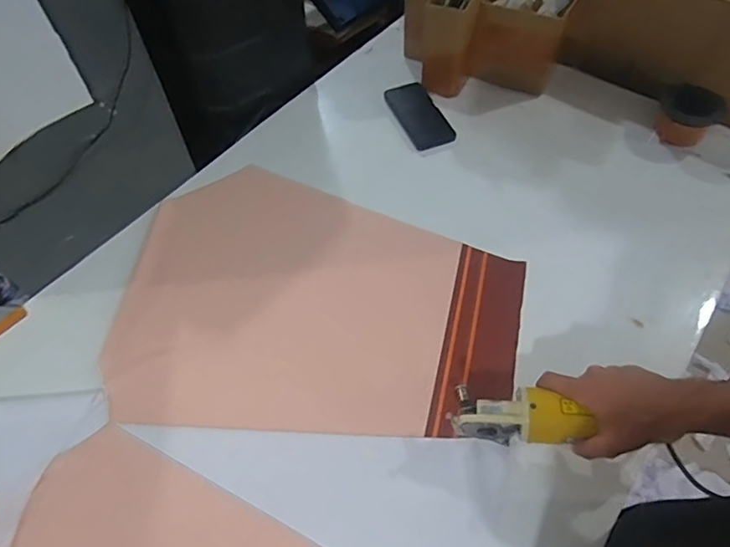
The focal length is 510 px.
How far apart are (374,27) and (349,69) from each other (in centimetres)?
32.1

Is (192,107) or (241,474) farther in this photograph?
(192,107)

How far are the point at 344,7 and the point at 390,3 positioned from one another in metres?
0.112

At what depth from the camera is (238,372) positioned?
2.228 feet

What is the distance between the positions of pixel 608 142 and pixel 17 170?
895mm

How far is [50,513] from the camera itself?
1.884 feet

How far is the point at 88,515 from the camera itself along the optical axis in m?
0.575

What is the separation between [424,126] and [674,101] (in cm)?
48.6

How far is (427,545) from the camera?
0.562 meters

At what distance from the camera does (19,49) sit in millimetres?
573

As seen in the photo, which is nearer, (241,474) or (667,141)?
(241,474)

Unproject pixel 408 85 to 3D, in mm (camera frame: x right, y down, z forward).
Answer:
(87, -368, 991)

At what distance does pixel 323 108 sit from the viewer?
3.227 feet

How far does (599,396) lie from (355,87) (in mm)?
733

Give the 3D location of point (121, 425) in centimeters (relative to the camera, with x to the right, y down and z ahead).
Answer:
(-30.4, 19.1, 64.3)

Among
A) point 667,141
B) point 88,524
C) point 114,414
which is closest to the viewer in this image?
point 88,524

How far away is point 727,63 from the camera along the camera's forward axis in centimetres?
86.6

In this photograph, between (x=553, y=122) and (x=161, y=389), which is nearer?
(x=161, y=389)

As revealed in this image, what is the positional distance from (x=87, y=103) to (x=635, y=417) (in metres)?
0.737

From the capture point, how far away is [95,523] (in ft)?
1.875

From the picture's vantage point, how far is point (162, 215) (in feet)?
2.688

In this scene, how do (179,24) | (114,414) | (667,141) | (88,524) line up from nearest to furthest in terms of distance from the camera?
(88,524) < (114,414) < (179,24) < (667,141)

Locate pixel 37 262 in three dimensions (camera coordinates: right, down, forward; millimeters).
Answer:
(-476, -17, 747)
